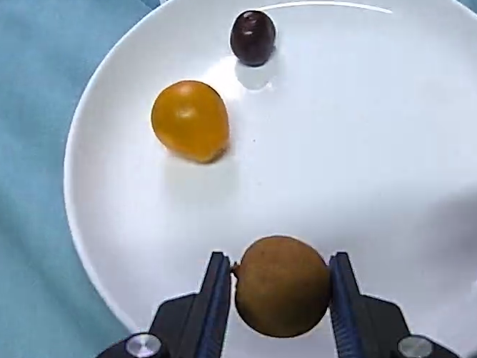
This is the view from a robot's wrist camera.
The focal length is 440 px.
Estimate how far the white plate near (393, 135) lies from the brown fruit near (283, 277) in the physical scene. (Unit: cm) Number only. 14.7
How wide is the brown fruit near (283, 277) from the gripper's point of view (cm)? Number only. 2.4
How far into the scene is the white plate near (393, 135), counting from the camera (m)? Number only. 0.233
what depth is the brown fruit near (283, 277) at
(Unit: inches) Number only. 4.2
